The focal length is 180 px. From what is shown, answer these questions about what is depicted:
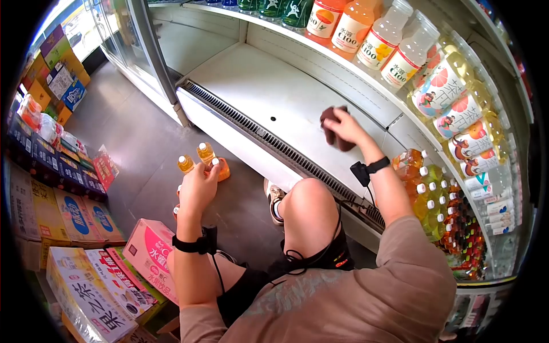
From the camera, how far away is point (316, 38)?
0.321 m

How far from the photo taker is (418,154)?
54.6 centimetres

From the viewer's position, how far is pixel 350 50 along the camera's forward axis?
299mm

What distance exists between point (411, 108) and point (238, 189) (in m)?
0.848

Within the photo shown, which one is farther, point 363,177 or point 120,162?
point 120,162

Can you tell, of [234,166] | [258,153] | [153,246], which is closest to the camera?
[153,246]

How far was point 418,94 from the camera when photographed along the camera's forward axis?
262mm

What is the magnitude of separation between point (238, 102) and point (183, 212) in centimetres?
51.7

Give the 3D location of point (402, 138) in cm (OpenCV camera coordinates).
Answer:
(68.3, -13.1, 73.6)

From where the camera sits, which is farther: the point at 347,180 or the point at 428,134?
the point at 347,180

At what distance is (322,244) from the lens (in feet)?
1.403

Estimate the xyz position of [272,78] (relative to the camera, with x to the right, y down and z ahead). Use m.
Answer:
(-0.001, -0.398, 0.762)

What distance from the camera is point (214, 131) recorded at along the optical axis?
90.8cm

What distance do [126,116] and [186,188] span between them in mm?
1233

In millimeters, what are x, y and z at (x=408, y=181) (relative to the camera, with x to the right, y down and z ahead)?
(490, 67, 494)

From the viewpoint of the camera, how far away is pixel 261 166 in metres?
0.874

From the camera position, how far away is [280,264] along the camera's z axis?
1.638 ft

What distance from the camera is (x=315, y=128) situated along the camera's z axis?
0.674 metres

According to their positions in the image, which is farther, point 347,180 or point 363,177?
point 347,180

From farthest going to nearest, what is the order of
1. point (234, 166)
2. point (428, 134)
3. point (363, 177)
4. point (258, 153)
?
point (234, 166) → point (258, 153) → point (363, 177) → point (428, 134)

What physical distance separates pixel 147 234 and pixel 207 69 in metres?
0.819

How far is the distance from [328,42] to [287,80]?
474 millimetres

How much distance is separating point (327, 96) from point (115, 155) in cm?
144.9
